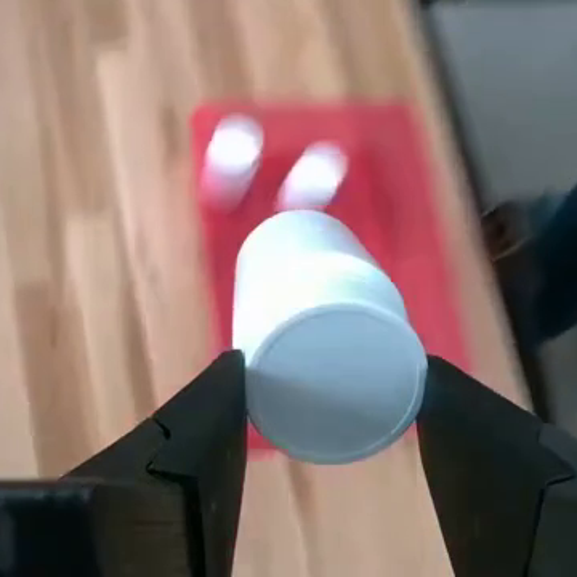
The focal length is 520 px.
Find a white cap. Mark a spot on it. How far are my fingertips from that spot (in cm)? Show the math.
Where the fingertips would meet: at (340, 383), depth ~ 11.0 cm
White cap: at (314, 177), depth ~ 38.7 cm
Ahead = object depth - fingertip depth = 38.7 - 11.0 = 27.7 cm
Right of the fingertips ~ 0.7 cm
Down from the fingertips ~ -10.5 cm
Distance = sqrt(ahead**2 + right**2 + down**2) = sqrt(27.7**2 + 0.7**2 + (-10.5)**2) = 29.6 cm
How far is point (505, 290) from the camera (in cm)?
48.7
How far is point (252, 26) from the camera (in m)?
0.49
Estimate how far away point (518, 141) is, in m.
1.55
